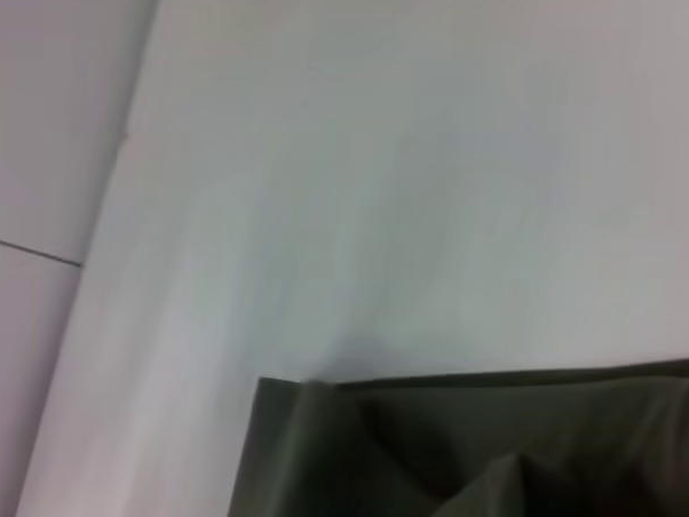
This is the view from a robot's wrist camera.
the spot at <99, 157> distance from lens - 0.829 m
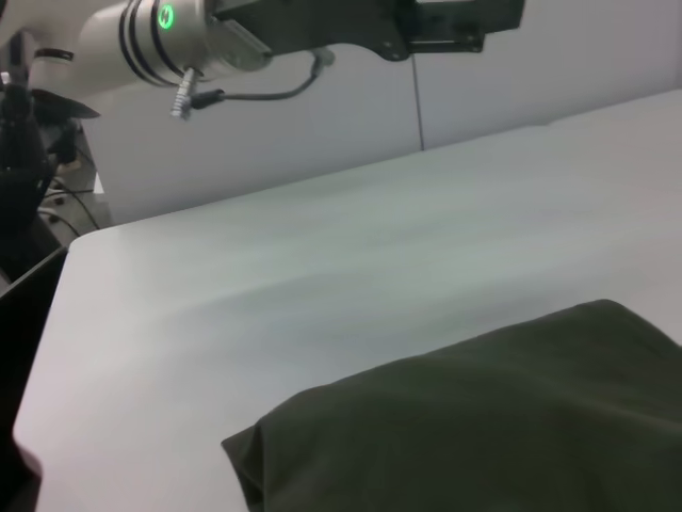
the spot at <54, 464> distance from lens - 0.351 m
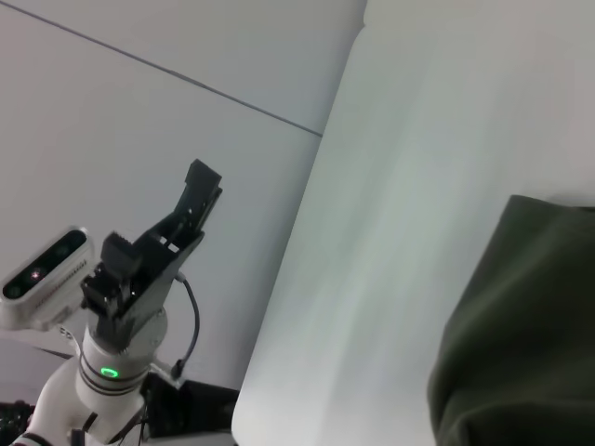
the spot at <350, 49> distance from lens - 0.835 m
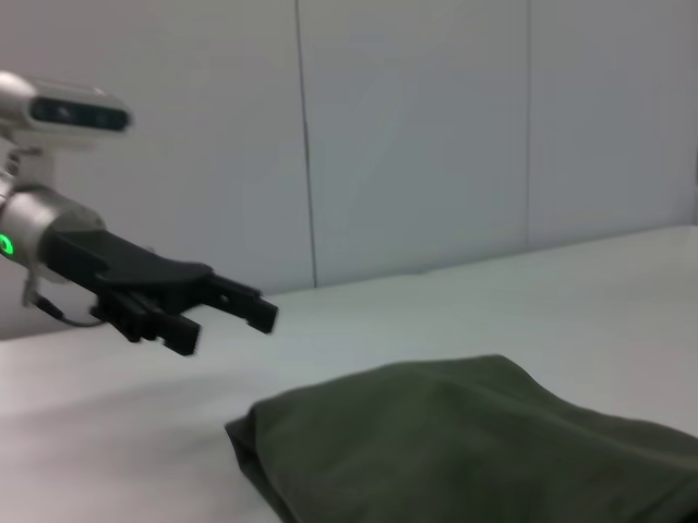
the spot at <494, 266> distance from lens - 0.983 m
